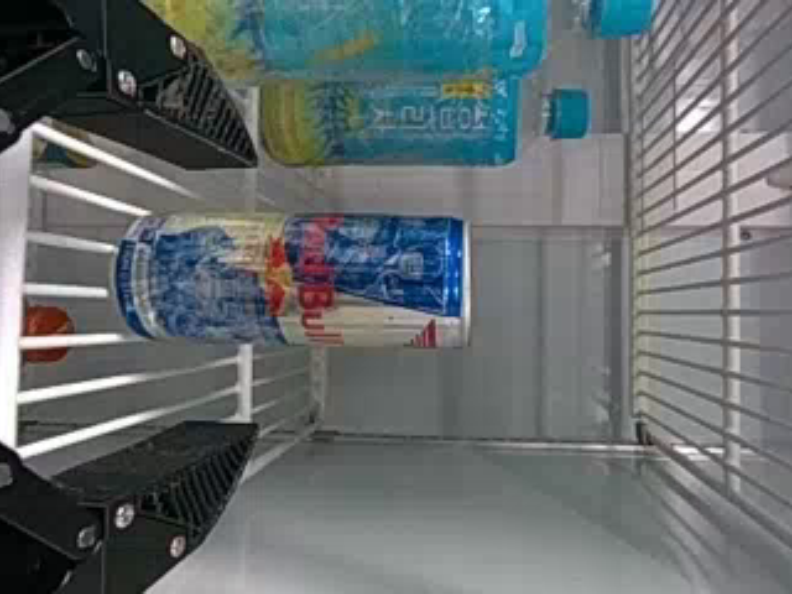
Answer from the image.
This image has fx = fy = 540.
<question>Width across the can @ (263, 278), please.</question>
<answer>4.8 centimetres</answer>
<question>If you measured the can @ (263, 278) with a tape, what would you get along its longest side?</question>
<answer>13.1 centimetres</answer>
